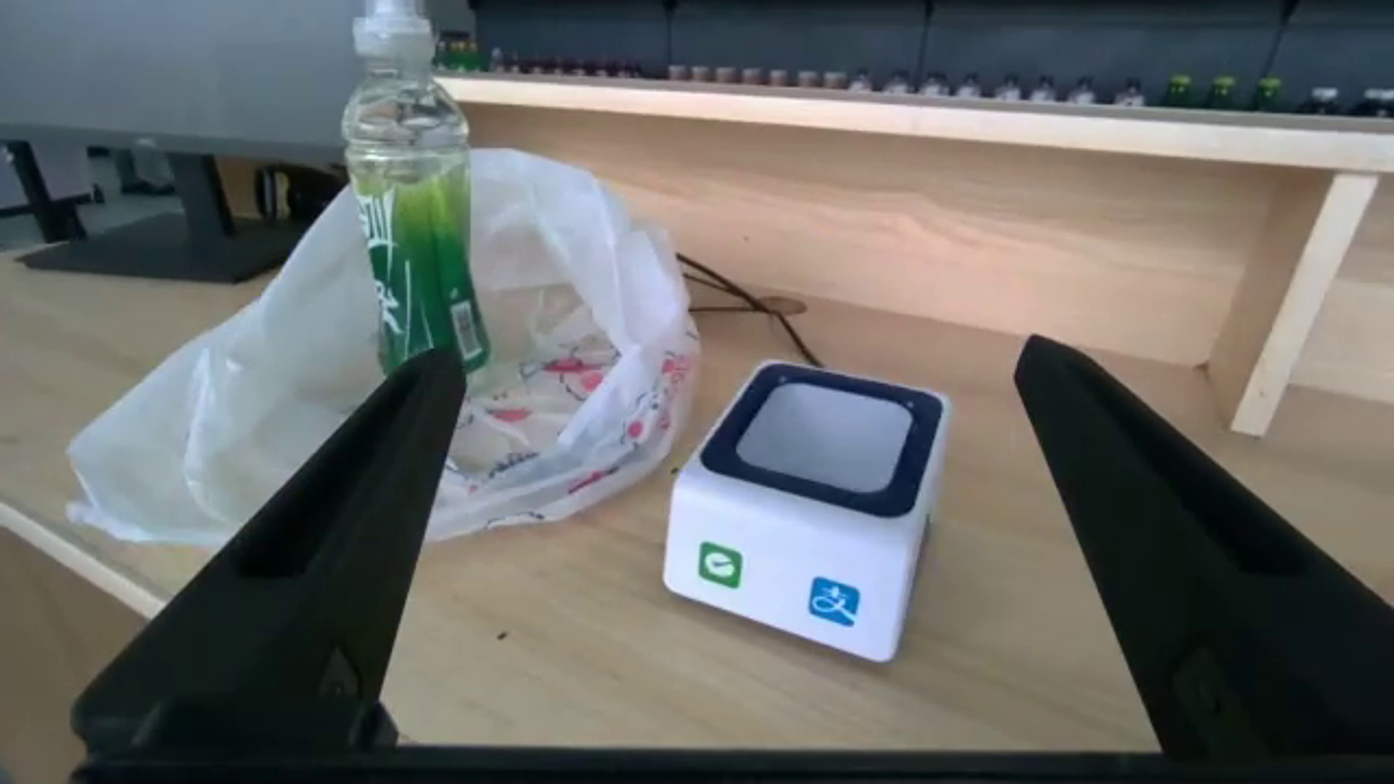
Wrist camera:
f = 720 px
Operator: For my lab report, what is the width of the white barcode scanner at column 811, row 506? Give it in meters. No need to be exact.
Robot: Something like 0.10 m.
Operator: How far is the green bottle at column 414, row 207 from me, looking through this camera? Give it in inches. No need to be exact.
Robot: Estimated at 16 in.
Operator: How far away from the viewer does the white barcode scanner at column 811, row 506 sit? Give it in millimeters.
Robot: Maybe 274 mm.
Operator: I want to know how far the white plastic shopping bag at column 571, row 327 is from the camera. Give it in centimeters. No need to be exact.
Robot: 55 cm from the camera.
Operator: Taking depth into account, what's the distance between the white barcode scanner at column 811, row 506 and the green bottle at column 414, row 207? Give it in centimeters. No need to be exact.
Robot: Looks like 29 cm.
